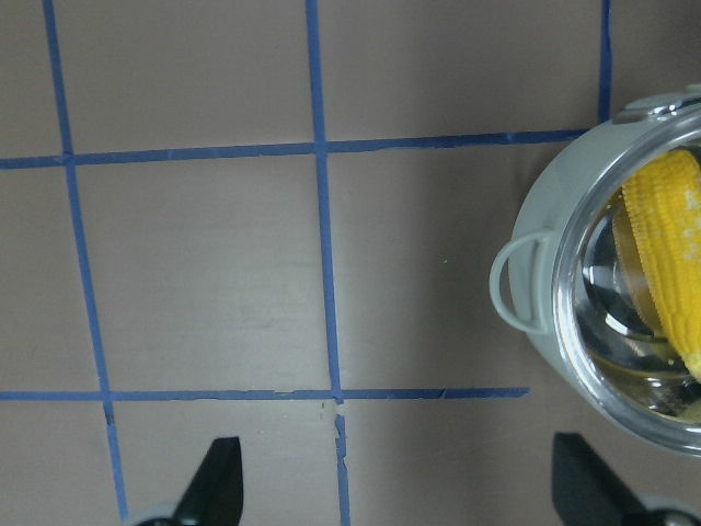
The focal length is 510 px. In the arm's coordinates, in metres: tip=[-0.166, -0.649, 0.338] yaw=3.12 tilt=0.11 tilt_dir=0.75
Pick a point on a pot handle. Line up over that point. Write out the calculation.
Pot handle: pixel (533, 326)
Where the gripper would land: (394, 259)
Offset right in the picture ≈ 0.099 m
Offset up in the picture ≈ -0.023 m
Picture right, in the arm's axes = (cos(yaw), sin(yaw)) = (cos(3.12), sin(3.12)) = (-1.000, 0.022)
Picture up, in the arm's axes = (-sin(yaw), cos(yaw)) = (-0.022, -1.000)
Move = offset right · picture right + offset up · picture up = 0.099 · (-1.000, 0.022) + (-0.023) · (-0.022, -1.000) = (-0.098, 0.025) m
New position = tip + move = (-0.166, -0.649) + (-0.098, 0.025) = (-0.264, -0.624) m
Length of the move = √((-0.098)² + 0.025²) = 0.101 m
Lined up already (within 0.02 m)? 0.101 ≥ 0.02, so no
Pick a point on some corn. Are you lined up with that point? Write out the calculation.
Corn: pixel (663, 192)
Where the gripper would land: (394, 259)
Offset right in the picture ≈ 0.193 m
Offset up in the picture ≈ 0.068 m
Picture right, in the arm's axes = (cos(yaw), sin(yaw)) = (cos(3.12), sin(3.12)) = (-1.000, 0.022)
Picture up, in the arm's axes = (-sin(yaw), cos(yaw)) = (-0.022, -1.000)
Move = offset right · picture right + offset up · picture up = 0.193 · (-1.000, 0.022) + 0.068 · (-0.022, -1.000) = (-0.194, -0.064) m
New position = tip + move = (-0.166, -0.649) + (-0.194, -0.064) = (-0.360, -0.713) m
Length of the move = √((-0.194)² + (-0.064)²) = 0.204 m
Lined up (within 0.02 m)? 0.204 ≥ 0.02, so no
